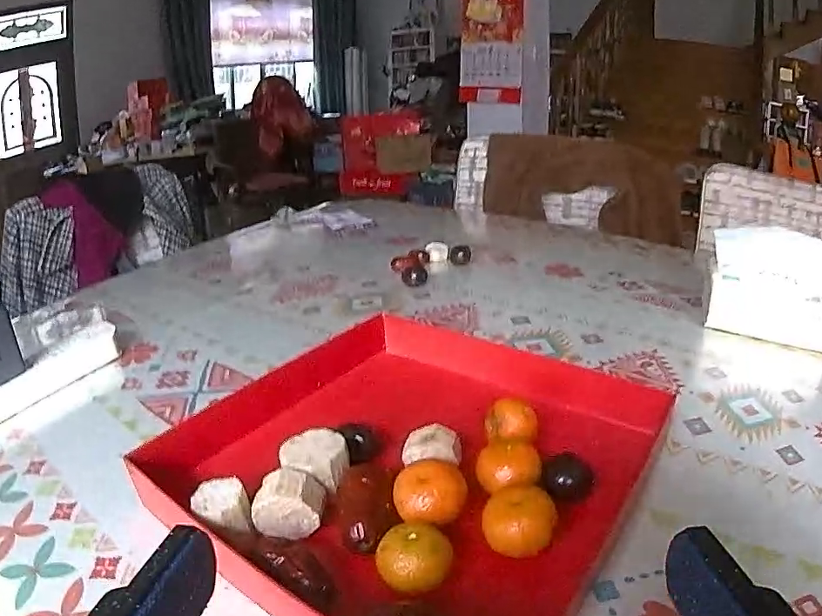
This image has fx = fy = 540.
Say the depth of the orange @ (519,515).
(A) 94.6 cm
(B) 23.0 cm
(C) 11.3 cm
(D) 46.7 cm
B
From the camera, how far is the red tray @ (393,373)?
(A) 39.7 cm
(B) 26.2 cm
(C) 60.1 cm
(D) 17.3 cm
A
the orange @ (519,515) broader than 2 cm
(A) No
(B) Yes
B
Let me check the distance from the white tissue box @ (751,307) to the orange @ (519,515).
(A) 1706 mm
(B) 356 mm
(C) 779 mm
B
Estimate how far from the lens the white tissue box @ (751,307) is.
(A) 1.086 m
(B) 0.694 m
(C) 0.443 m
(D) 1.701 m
C
